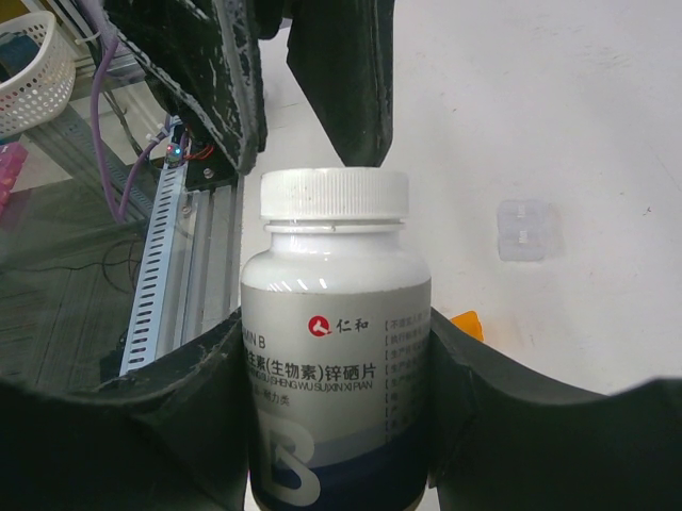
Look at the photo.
Question: In the actual world, the surface at (532, 157) is how far from the surface at (583, 109)?
(A) 15.7 centimetres
(B) 9.3 centimetres
Answer: B

Question: Tell me the distance from the camera to the surface at (378, 333).
(A) 1.7 centimetres
(B) 3.0 centimetres
(C) 9.2 centimetres
(D) 5.3 centimetres
Answer: C

Question: In three-dimensional space, how far apart are the surface at (600, 253) and the surface at (205, 119)?
(A) 54.1 centimetres
(B) 37.9 centimetres
Answer: B

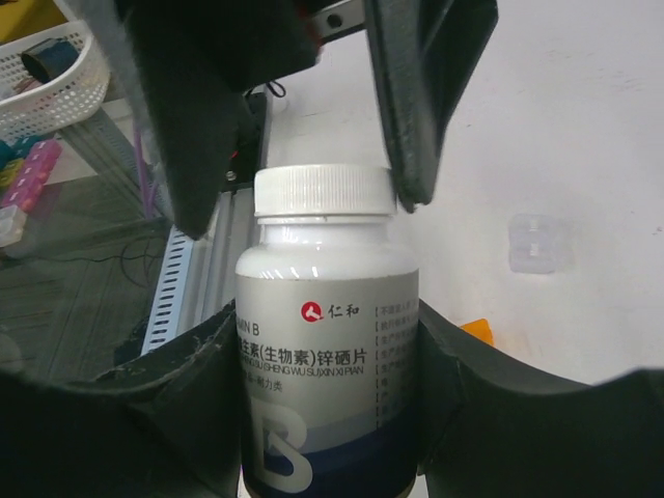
Question: In the actual world, the surface at (21, 402) is how far from the surface at (549, 103)?
(A) 28.1 centimetres
(B) 59.5 centimetres
Answer: B

Question: Tell me the distance from the camera to the surface at (415, 72).
(A) 9.8 centimetres
(B) 17.8 centimetres
Answer: A

Question: In three-dimensional space, how far apart are the surface at (415, 72) and the surface at (362, 242)?
(A) 2.1 centimetres
(B) 4.3 centimetres
(C) 1.0 centimetres
Answer: B

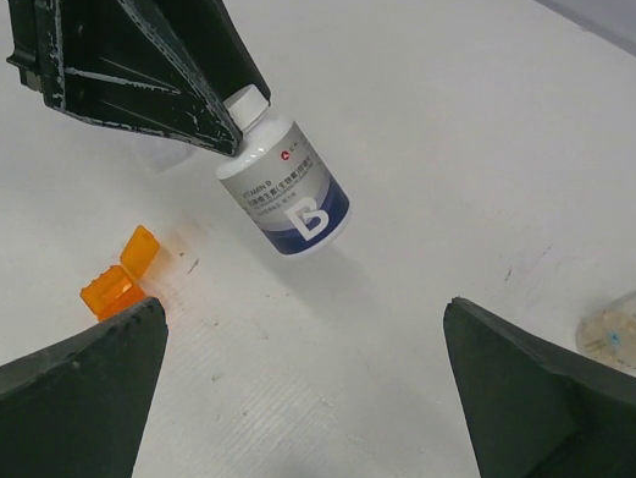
Question: In the actual world, the surface at (392, 192) is how far from the surface at (628, 306)?
(A) 9.6 centimetres
(B) 88.4 centimetres
(C) 42.2 centimetres
(D) 20.1 centimetres
Answer: D

Question: Tell me the distance from the camera to the surface at (420, 32).
(A) 51.7 centimetres
(B) 27.3 centimetres
Answer: A

Question: In three-dimensional space, how far apart are the surface at (111, 56) and the surface at (420, 32)?
(A) 61.5 centimetres
(B) 25.7 centimetres
(C) 39.8 centimetres
(D) 16.6 centimetres
Answer: C

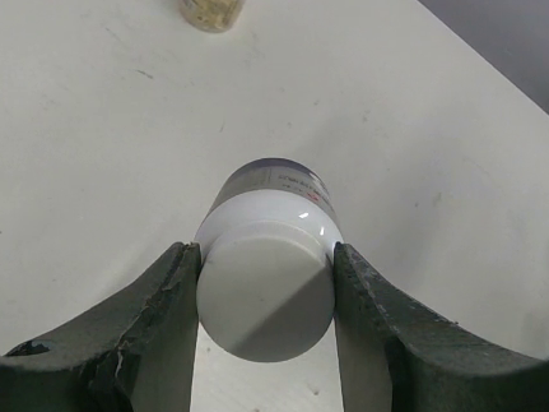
Question: In the actual world, the surface at (139, 107) is how far from the surface at (420, 232)?
(A) 11.8 centimetres
(B) 24.3 centimetres
(C) 16.9 centimetres
Answer: B

Question: Tell me the distance from the camera to the surface at (8, 345).
(A) 111.1 centimetres
(B) 225.1 centimetres
(C) 54.8 centimetres
(D) 27.1 centimetres
Answer: D

Question: In three-dimensional space, how far apart are the surface at (110, 369) and the surface at (168, 174)?
(A) 28.4 centimetres
(B) 19.3 centimetres
(C) 13.1 centimetres
Answer: A

